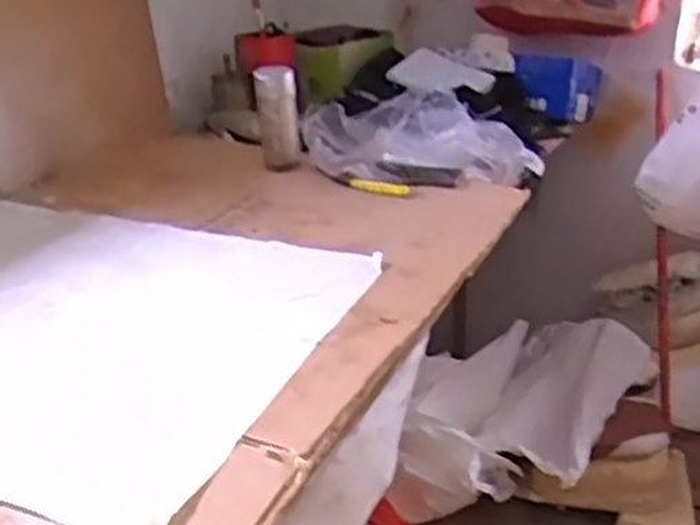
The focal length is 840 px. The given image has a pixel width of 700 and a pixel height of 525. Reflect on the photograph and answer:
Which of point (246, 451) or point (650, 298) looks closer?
point (246, 451)

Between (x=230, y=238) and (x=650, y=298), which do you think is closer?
(x=230, y=238)

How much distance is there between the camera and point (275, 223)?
1497mm

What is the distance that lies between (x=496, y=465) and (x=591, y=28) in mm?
1007

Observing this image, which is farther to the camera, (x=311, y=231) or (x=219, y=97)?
(x=219, y=97)

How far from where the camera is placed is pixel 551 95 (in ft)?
7.304

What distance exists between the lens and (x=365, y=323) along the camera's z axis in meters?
1.109

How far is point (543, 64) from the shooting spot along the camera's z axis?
2134 millimetres

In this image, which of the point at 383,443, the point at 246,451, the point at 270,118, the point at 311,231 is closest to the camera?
the point at 246,451

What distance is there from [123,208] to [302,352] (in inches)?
24.53

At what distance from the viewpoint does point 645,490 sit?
1.796 metres

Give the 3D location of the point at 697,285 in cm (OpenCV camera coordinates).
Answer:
(83.2, 5.4, 197.7)

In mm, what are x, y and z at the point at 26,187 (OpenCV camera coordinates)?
(-631, -146, 1664)

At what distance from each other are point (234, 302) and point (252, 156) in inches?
24.29

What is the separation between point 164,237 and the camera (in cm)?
135.8

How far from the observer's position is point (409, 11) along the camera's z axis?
2.613 m

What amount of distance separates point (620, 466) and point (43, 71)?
140.4cm

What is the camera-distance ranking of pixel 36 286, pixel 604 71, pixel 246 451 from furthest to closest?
pixel 604 71, pixel 36 286, pixel 246 451

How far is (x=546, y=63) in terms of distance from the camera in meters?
2.118

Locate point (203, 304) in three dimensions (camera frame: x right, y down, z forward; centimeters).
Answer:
(-21.3, 6.0, 122.4)

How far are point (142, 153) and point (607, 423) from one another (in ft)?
3.736

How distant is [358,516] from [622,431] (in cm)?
101.7

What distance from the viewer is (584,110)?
88.79 inches
